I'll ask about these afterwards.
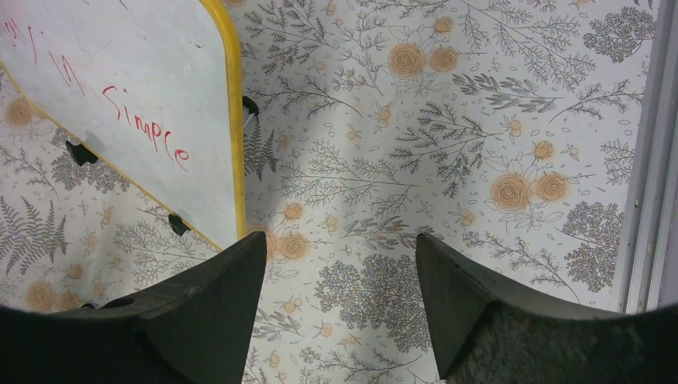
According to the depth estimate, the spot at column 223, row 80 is 17.3 centimeters from the camera.
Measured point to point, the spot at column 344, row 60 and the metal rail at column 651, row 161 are 33.2 centimeters apart.
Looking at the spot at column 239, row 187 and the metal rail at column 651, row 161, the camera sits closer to the spot at column 239, row 187.
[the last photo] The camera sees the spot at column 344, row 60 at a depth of 38.9 centimeters.
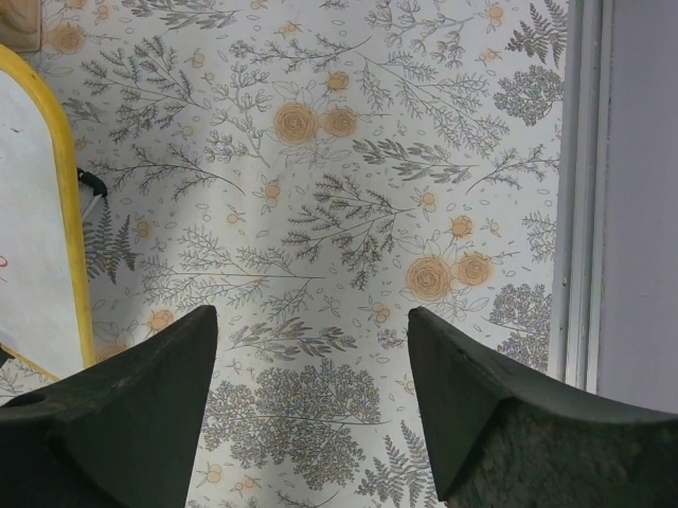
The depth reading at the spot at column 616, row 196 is 43.2 centimeters.
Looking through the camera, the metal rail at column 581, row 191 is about 42.7 centimeters away.
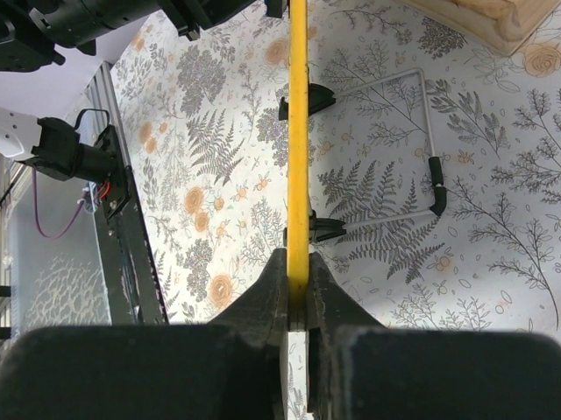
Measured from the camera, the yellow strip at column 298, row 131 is 11.7 centimeters away.
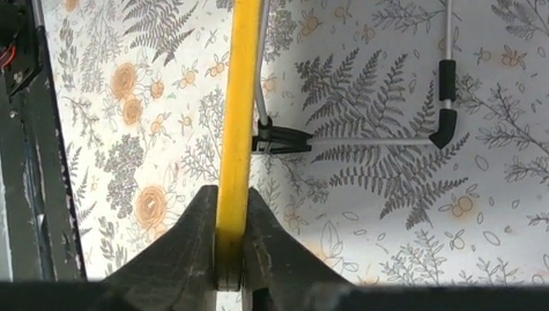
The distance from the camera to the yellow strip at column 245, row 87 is 11.0 centimeters.
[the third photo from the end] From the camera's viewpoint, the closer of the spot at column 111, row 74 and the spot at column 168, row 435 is the spot at column 168, row 435.
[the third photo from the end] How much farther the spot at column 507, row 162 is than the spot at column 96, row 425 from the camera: 35.6 centimeters.
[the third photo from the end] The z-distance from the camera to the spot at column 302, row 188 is 40.3 centimeters.
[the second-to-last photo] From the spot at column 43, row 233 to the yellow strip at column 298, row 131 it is 92.8 centimeters.
